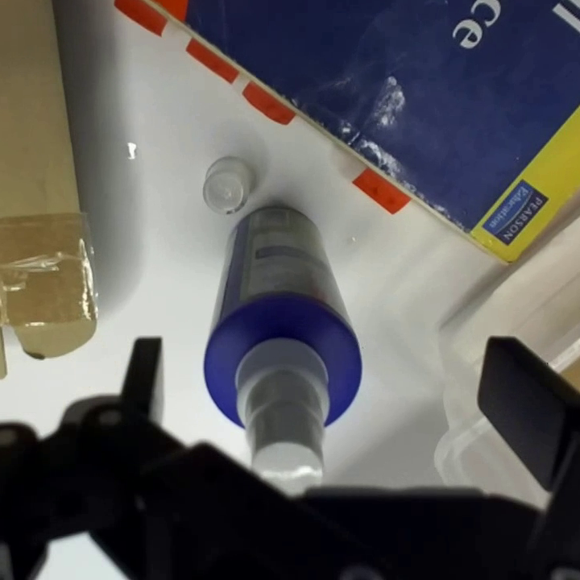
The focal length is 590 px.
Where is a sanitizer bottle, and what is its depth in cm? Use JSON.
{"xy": [281, 353], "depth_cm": 17.4}
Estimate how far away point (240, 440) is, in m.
0.36
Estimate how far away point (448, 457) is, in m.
0.23
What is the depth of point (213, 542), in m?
0.08
